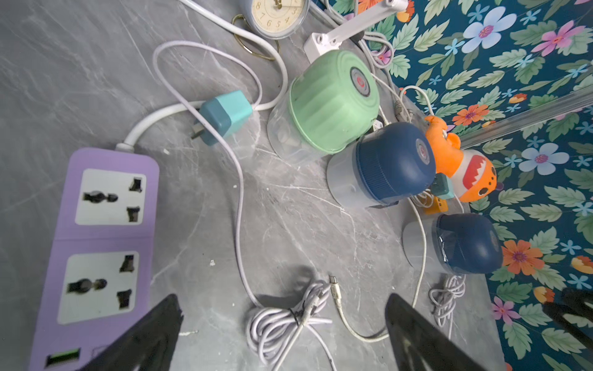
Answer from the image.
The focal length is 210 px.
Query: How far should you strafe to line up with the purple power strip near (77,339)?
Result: left 11.2 centimetres
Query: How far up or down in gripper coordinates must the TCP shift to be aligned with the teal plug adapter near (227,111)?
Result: up 6.0 centimetres
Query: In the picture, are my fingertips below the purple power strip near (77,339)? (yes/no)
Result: no
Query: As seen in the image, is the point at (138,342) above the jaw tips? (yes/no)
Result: no
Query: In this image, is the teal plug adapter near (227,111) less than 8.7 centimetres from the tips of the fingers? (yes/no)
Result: no
